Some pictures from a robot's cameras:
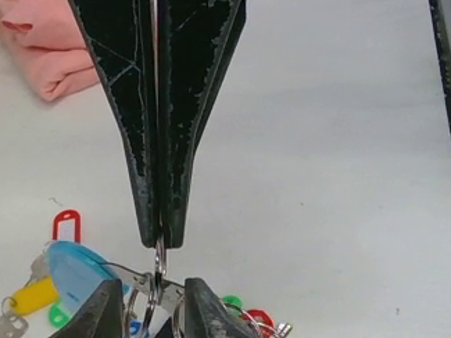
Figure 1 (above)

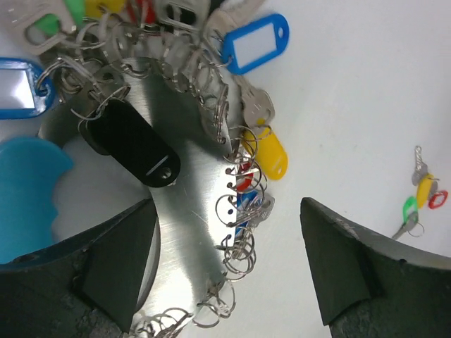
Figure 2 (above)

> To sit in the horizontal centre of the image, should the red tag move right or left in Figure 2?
left
